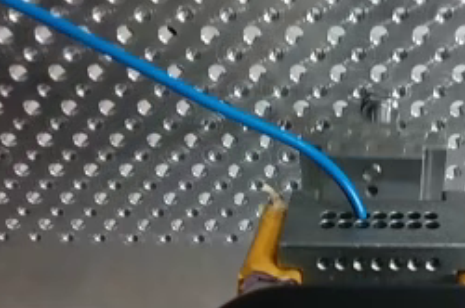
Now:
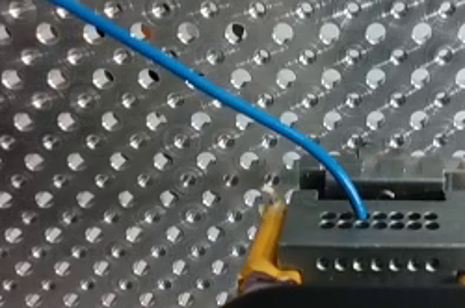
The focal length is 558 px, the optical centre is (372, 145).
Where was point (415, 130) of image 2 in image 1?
[416, 83]
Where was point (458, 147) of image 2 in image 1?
[456, 97]
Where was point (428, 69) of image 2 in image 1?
[429, 26]
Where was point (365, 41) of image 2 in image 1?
[368, 0]
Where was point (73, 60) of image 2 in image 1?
[99, 18]
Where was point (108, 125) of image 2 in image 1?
[135, 76]
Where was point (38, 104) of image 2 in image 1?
[71, 57]
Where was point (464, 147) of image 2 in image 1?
[462, 97]
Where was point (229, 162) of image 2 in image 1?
[246, 110]
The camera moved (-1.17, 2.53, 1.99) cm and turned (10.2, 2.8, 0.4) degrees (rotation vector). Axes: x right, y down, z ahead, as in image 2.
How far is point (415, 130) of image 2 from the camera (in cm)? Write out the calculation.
In image 1: (416, 83)
Lens distortion: small
With the camera's turn undone = (416, 83) rotated by (-10.2, -2.8, -0.4) degrees = (388, 182)
Shift in y = 182 - 130 = 52 px
Pixels from centre = 182 - 145 = 37 px
Depth = (focal length * move down - pixels from centre * move ahead) / shift = (558 * 2.53 - 37 * 1.99) / 52 = (1411.74 - 73.63) / 52 = 1338.11 / 52 = 25.7 cm
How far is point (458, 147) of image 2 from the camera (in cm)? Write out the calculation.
In image 1: (456, 97)
Lens distortion: small
With the camera's turn undone = (456, 97) rotated by (-10.2, -2.8, -0.4) degrees = (428, 196)
Shift in y = 196 - 147 = 49 px
Pixels from centre = 196 - 145 = 51 px
Depth = (focal length * move down - pixels from centre * move ahead) / shift = (558 * 2.53 - 51 * 1.99) / 49 = (1411.74 - 101.49) / 49 = 1310.25 / 49 = 26.7 cm
